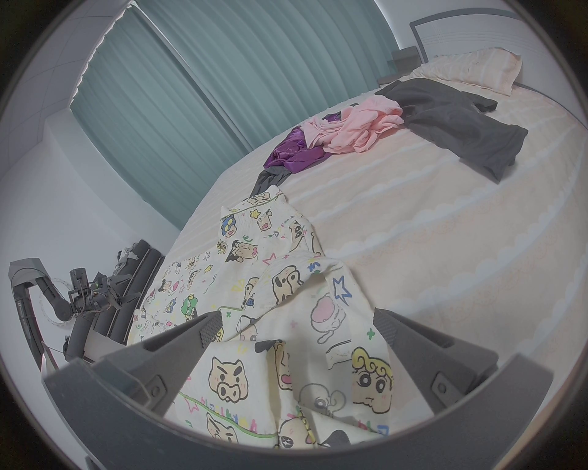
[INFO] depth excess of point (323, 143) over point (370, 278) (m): 0.221
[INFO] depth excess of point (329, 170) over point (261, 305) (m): 0.143
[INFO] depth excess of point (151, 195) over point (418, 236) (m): 1.449
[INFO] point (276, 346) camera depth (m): 0.105
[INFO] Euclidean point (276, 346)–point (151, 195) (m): 2.422
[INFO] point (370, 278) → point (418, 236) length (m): 0.065
